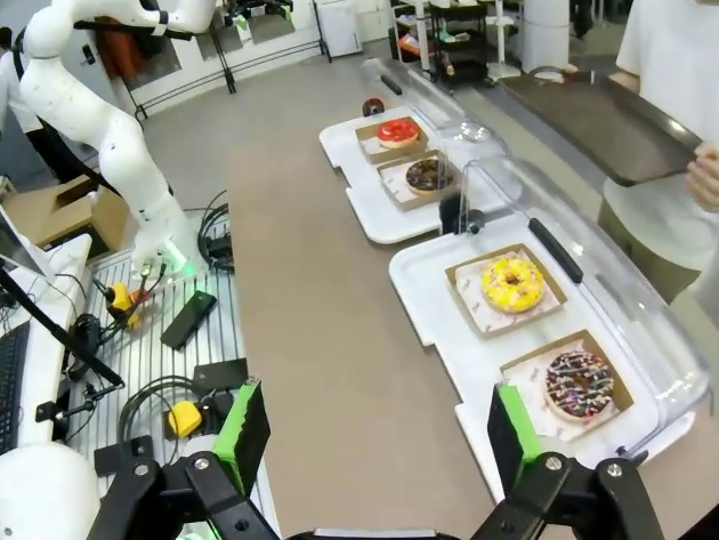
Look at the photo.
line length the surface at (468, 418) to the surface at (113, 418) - 72 centimeters
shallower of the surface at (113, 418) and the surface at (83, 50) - The surface at (113, 418)
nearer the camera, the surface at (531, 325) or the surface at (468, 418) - The surface at (468, 418)
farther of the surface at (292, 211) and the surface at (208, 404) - The surface at (292, 211)
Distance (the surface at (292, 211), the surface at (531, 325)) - 51 centimeters
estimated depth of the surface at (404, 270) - 66 centimeters
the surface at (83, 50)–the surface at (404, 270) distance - 393 centimeters
